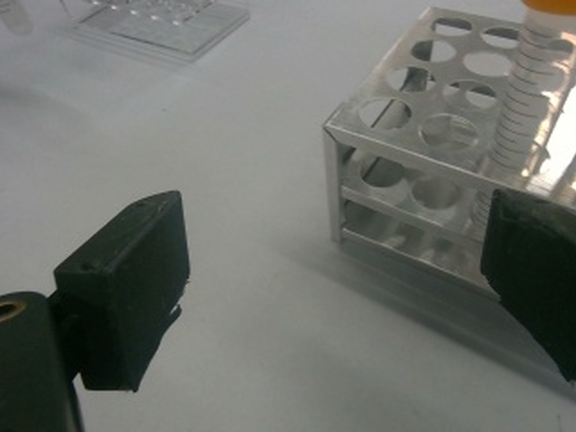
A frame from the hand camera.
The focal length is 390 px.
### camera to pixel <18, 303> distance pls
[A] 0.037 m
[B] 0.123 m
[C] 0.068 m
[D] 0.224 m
C

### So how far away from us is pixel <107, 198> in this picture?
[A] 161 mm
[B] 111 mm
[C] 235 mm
C

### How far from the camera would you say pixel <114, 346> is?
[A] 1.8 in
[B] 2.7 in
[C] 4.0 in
B

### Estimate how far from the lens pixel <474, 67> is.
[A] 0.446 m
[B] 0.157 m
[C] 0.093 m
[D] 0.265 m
B

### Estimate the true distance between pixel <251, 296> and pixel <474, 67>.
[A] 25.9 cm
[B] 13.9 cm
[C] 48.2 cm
B

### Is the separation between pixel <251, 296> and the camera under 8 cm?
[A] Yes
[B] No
B

